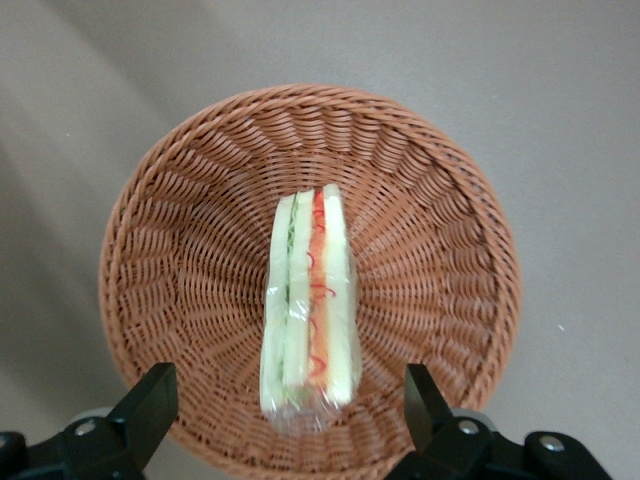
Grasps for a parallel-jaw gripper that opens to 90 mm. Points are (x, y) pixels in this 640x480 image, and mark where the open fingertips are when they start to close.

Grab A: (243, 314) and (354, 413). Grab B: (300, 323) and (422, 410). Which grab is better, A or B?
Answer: A

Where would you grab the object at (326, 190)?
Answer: [[238, 334], [383, 363]]

